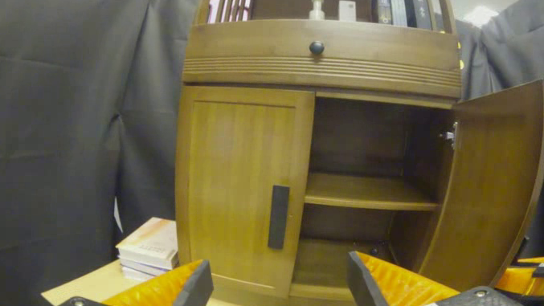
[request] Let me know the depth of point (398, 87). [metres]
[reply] Estimated at 0.439 m.
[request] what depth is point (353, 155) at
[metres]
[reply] 0.849 m.
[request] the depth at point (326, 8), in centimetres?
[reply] Estimated at 80.0 cm.
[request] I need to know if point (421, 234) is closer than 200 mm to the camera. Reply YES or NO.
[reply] NO
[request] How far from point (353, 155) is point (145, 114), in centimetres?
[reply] I get 93.7 cm.
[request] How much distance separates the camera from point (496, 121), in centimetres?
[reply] Maybe 27.5 cm.
